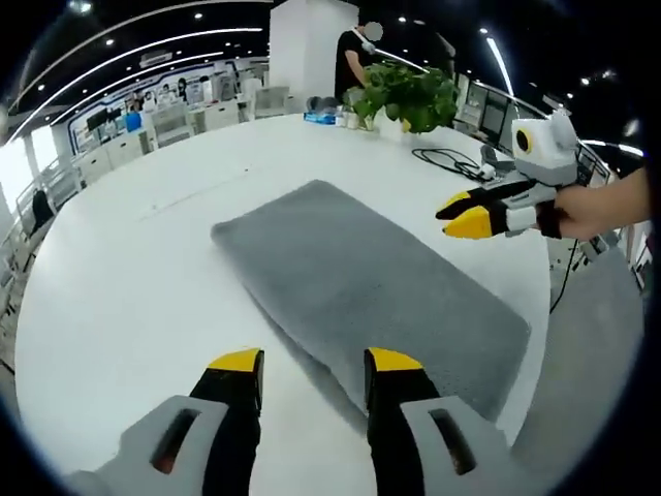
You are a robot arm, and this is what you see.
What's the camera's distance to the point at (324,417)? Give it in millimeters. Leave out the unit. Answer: 129
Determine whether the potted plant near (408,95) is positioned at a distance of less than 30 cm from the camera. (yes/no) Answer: No
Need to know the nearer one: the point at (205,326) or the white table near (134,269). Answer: point at (205,326)
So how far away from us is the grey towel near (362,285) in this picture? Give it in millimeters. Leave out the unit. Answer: 215
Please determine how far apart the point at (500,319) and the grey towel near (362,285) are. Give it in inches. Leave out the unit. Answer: 6.8
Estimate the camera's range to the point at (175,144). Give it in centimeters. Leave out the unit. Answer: 66.5
